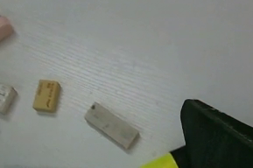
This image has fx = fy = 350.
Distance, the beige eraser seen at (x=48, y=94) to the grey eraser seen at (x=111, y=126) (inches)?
3.0 inches
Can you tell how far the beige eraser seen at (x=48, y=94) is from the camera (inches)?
14.4 inches
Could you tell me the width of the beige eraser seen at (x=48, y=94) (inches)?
1.0 inches
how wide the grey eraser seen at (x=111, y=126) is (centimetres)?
2.4 centimetres
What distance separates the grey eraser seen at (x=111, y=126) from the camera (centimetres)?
33.8 centimetres
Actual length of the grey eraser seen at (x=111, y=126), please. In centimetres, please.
5.6 centimetres
